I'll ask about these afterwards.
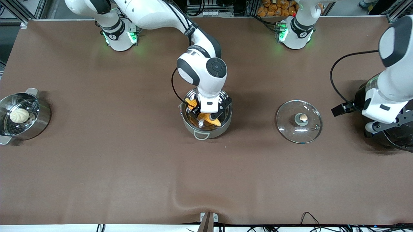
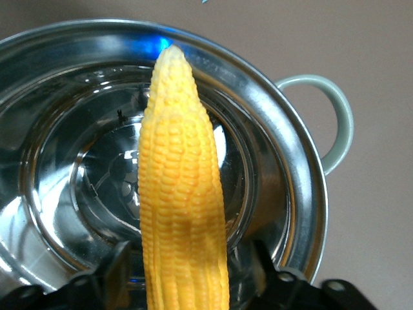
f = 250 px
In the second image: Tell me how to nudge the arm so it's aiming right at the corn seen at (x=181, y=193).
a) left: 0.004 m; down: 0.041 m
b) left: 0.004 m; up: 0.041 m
b)
